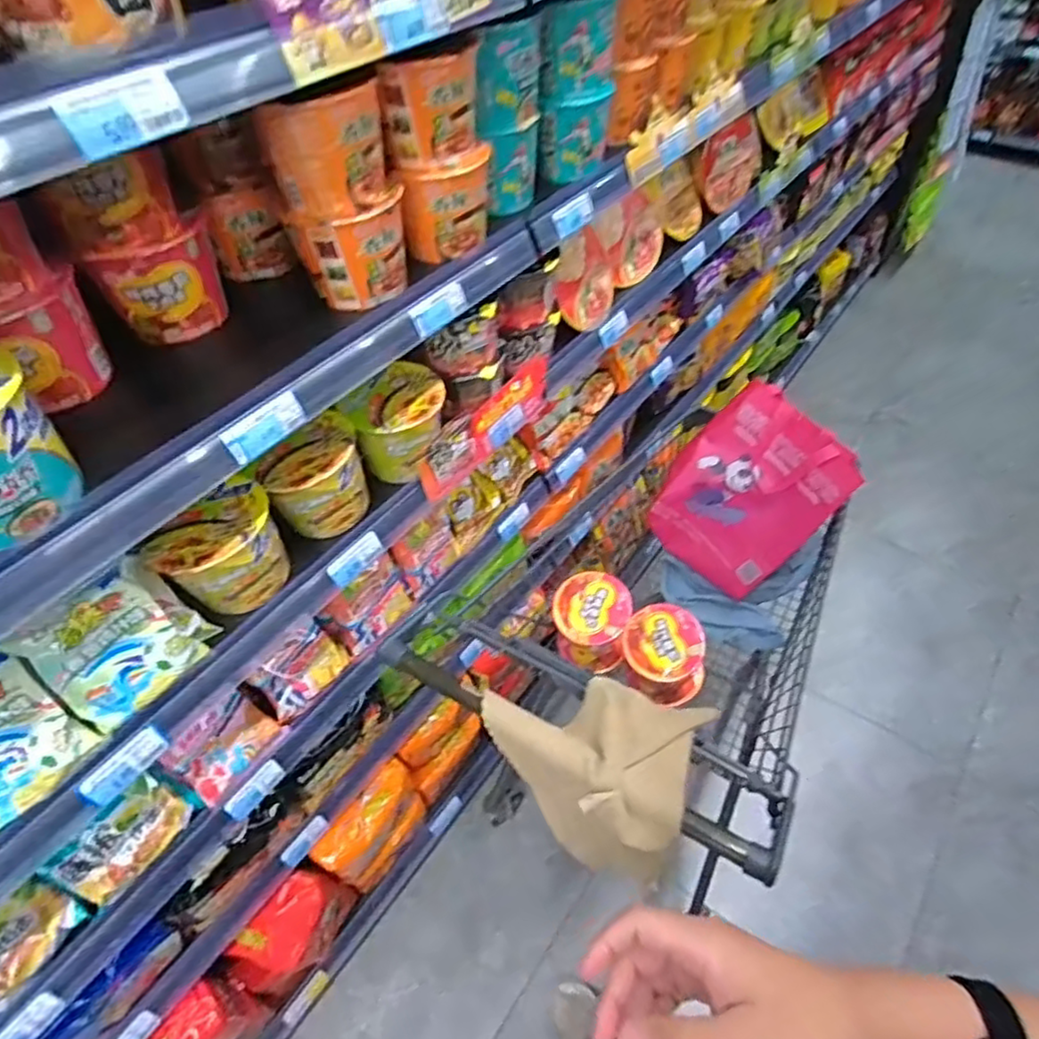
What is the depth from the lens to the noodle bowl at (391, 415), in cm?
89.5
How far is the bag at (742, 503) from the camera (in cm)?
125.5
